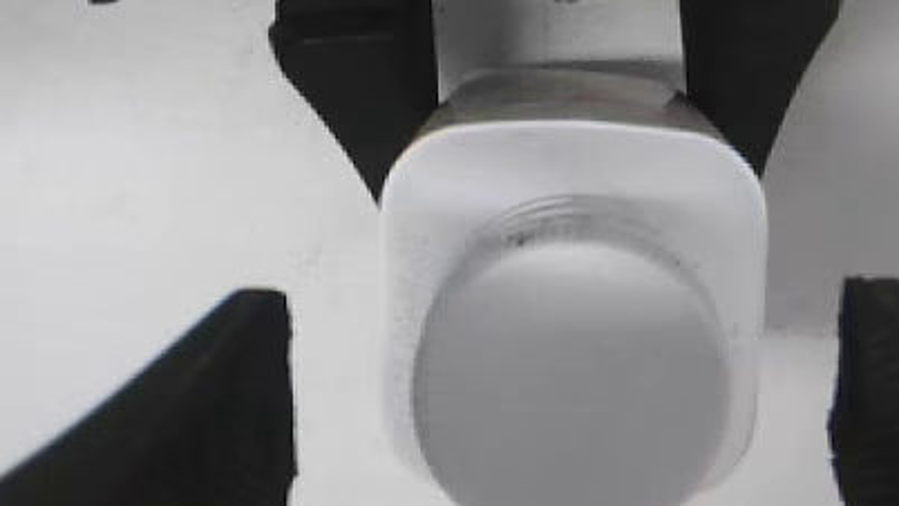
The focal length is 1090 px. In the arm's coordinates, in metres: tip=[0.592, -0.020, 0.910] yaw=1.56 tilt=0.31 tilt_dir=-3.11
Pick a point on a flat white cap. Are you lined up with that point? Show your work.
Flat white cap: at (566, 395)
Going straight down, the gripper lands at: (566, 352)
Error right in the image ≈ 0.000 m
Error up in the image ≈ -0.005 m
Image right, in the arm's axes = (cos(yaw), sin(yaw)) = (cos(1.56), sin(1.56)) = (0.011, 1.000)
Image up, in the arm's axes = (-sin(yaw), cos(yaw)) = (-1.000, 0.011)
Move = error right × image right + error up × image up = 0.000 × (0.011, 1.000) + (-0.005) × (-1.000, 0.011) = (0.005, 0.000) m
New position = tip + move = (0.592, -0.020) + (0.005, 0.000) = (0.597, -0.020) m
Distance to move = √(0.005² + 0.000²) = 0.005 m
Lined up (within 0.02 m)? 0.005 < 0.02, so yes
